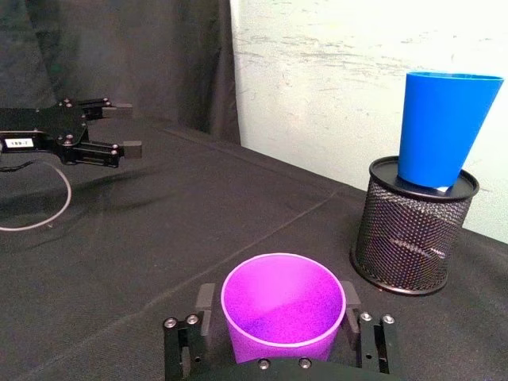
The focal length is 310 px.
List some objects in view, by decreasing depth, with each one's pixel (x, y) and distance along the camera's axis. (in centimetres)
- black mesh pencil holder: [405, 243]; 25.2 cm
- blue cup: [444, 113]; 21.5 cm

